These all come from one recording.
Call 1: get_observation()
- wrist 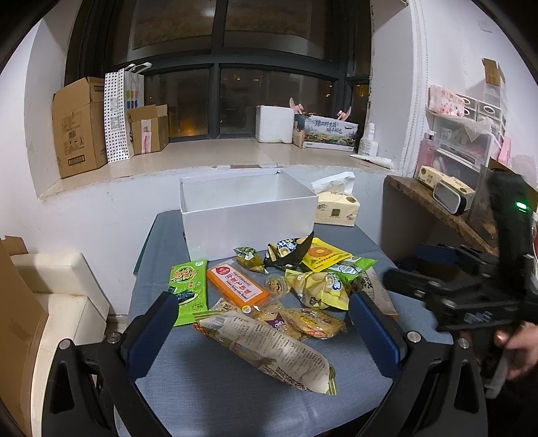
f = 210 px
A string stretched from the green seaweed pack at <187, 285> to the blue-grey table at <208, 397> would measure 19 cm.
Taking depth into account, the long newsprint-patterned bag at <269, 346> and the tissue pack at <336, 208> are 42 cm apart.
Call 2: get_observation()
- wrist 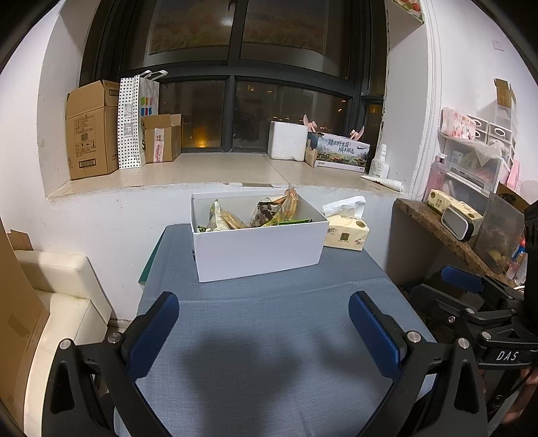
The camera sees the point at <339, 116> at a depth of 104 cm.
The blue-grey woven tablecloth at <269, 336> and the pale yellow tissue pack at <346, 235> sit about 35 cm from each other.
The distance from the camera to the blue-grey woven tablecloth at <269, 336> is 32 cm.
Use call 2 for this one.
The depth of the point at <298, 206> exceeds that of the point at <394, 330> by 49 cm.
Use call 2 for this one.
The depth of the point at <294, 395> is 23 cm.
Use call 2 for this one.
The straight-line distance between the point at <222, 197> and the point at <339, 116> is 97 cm.
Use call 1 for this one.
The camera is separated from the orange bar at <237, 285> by 34 cm.
